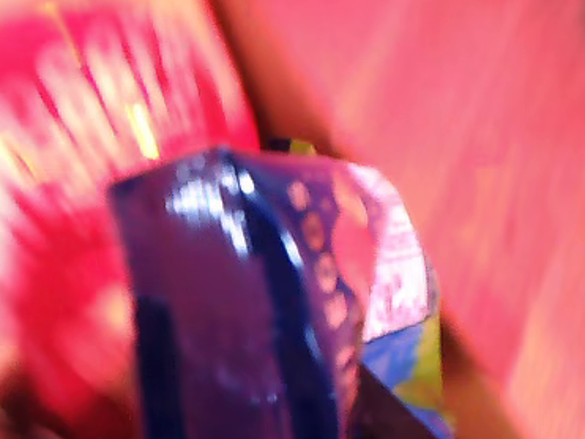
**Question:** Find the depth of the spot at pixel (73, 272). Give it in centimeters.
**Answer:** 16.7

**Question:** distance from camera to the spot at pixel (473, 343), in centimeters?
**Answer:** 23.6

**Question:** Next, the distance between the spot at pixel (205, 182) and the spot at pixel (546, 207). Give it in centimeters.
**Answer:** 21.0

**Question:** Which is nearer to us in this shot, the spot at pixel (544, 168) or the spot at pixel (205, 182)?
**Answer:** spot at pixel (205, 182)

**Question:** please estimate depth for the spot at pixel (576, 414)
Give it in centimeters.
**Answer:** 24.1

